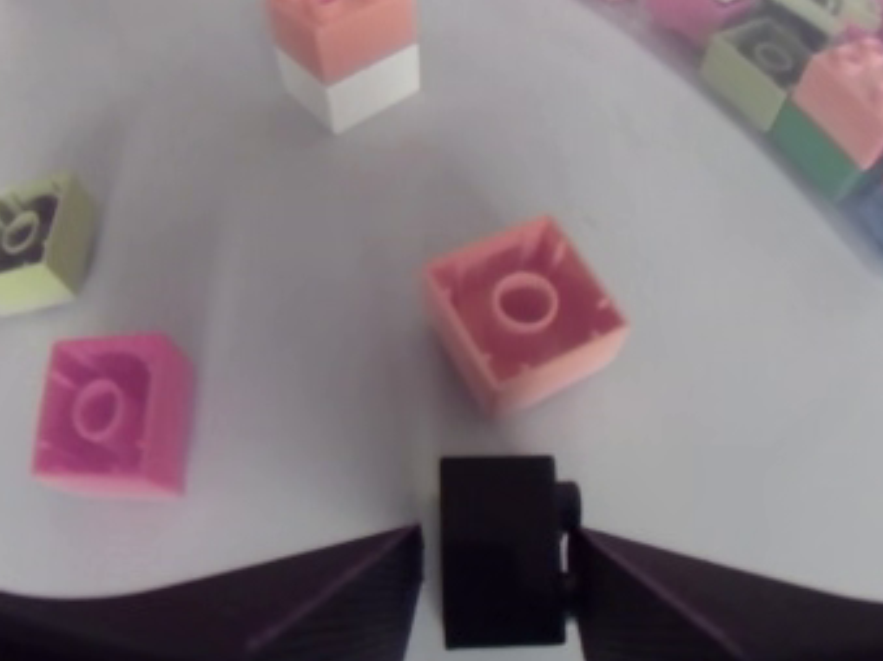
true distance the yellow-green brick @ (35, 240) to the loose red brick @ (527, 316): 129 millimetres
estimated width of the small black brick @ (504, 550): 20 millimetres
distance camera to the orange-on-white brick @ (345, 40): 132 millimetres
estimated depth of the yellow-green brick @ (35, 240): 116 millimetres
